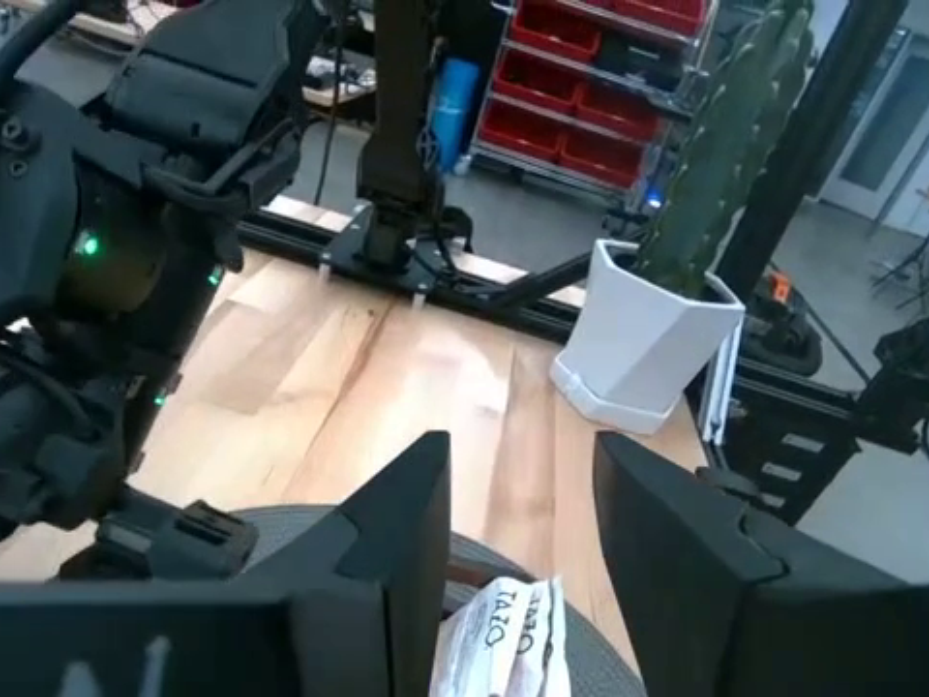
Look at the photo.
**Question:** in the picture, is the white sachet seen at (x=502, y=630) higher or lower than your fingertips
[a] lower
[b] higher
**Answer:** a

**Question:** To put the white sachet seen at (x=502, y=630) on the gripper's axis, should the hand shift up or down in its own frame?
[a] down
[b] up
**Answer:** a

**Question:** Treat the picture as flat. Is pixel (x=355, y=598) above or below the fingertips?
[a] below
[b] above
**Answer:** a

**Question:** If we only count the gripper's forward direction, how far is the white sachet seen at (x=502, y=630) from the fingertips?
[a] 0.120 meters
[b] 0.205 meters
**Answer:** a

